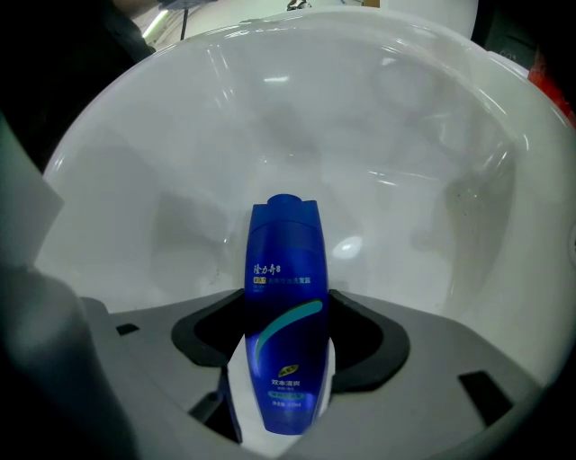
The photo places the spot at pixel (x=349, y=217) at a depth of 11cm.
The spot at pixel (x=355, y=275) is at a depth of 11cm.
The spot at pixel (x=248, y=203) has a depth from the camera of 13cm.
The distance from the camera to the spot at pixel (x=264, y=133) is 12cm.
Seen from the camera, the spot at pixel (x=307, y=186) lies at a depth of 12cm.
